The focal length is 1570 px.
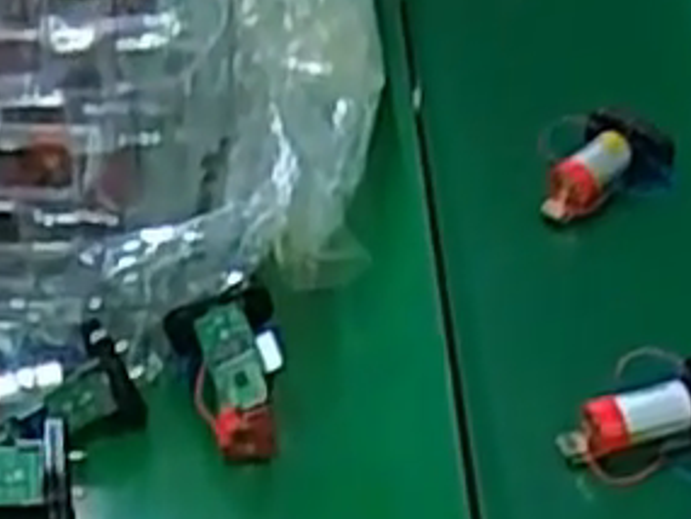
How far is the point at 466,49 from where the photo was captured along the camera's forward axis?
2.188 ft

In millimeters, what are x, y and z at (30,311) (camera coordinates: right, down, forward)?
(-95, 16, 467)

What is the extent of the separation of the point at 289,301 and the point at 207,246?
6.8cm

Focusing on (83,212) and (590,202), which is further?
(590,202)

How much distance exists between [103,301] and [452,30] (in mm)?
260

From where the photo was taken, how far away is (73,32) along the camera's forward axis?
42.2 cm

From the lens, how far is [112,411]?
455 mm

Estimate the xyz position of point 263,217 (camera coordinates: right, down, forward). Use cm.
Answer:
(-2.4, -1.2, 44.8)

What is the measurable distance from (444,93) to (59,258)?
0.779ft

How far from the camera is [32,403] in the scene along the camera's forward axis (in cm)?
44.2

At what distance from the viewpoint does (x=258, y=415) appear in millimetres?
442

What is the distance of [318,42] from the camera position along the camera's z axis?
0.534 metres

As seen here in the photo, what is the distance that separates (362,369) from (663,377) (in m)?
0.091

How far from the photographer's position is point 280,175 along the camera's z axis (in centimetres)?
45.5

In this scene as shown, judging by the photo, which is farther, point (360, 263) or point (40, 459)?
point (360, 263)

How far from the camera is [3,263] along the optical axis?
46.7cm

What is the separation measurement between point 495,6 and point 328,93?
0.180m

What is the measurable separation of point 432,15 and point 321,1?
0.378 feet

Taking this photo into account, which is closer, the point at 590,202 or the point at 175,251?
the point at 175,251

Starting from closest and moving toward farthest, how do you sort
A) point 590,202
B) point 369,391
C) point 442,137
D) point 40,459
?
point 40,459, point 369,391, point 590,202, point 442,137

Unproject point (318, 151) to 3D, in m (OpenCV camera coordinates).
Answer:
(-0.009, -0.035, 0.517)

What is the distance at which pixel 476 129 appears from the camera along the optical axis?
65.2 cm

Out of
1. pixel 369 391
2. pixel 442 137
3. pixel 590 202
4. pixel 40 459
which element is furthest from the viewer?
pixel 442 137
